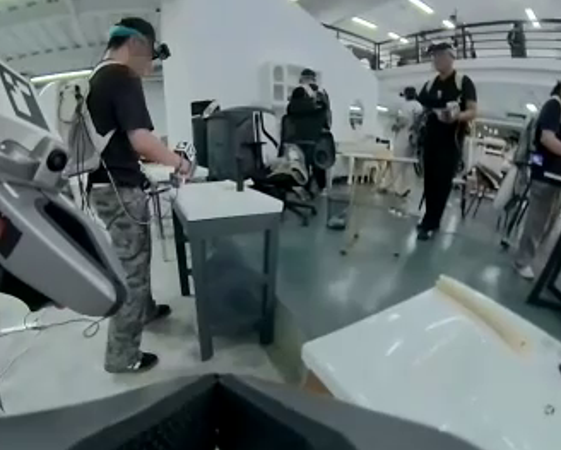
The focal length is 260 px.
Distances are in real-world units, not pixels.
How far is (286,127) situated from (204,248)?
1.999 metres

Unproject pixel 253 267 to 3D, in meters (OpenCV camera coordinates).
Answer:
(-0.128, 0.211, 1.263)

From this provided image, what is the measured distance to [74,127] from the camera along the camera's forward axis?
2.513 ft

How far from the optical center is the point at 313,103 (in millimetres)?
2408

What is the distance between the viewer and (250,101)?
3440mm

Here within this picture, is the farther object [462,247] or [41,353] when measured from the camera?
[462,247]

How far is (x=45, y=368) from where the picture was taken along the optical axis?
869 millimetres

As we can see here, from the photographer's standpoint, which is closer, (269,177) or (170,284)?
(170,284)

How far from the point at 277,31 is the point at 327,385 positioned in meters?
4.418

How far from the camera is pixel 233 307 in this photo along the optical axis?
4.374ft

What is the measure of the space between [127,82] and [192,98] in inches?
87.37

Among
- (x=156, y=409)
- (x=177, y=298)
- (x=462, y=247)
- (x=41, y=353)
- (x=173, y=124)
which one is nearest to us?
(x=156, y=409)

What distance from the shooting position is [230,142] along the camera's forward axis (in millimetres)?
2390

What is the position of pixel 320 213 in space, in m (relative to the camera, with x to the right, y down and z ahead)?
(0.415, -0.124, 2.714)

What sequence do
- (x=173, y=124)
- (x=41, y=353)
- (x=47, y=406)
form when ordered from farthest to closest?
1. (x=173, y=124)
2. (x=41, y=353)
3. (x=47, y=406)

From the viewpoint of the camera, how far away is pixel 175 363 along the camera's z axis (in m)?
1.116

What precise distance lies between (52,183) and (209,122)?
9.030 feet

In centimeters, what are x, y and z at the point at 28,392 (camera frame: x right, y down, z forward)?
(-117.2, 81.0, 71.3)

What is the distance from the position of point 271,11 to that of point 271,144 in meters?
2.350

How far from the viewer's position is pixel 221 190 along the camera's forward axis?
136.2cm

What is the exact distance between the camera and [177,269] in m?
1.993

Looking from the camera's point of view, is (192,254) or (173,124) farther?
(173,124)

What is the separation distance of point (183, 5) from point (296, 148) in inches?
78.64
